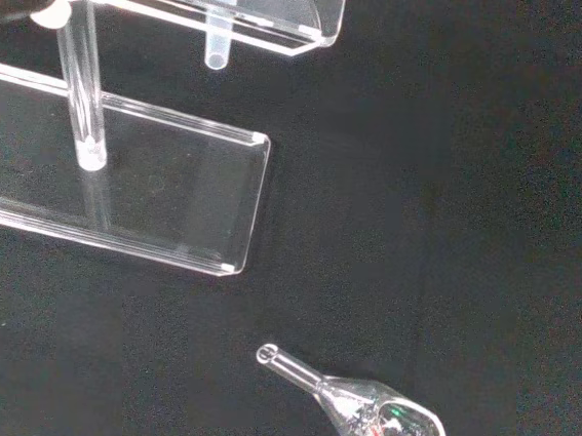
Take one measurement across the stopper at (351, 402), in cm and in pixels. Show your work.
Physical size ≈ 3.0 cm
Edges: (336, 429), (365, 379)
Size in the image = √((365 - 336)² + (429 - 379)²) = 58 px
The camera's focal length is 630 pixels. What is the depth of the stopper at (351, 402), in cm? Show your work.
Distance = focal length × physical size / size in the image = 630 × 3.0 / 58 = 32.6 cm
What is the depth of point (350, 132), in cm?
42.0
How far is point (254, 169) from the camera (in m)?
0.39
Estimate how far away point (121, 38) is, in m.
0.42
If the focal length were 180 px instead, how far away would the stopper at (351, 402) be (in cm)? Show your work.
Distance = focal length × physical size / size in the image = 180 × 3.0 / 58 = 9.3 cm
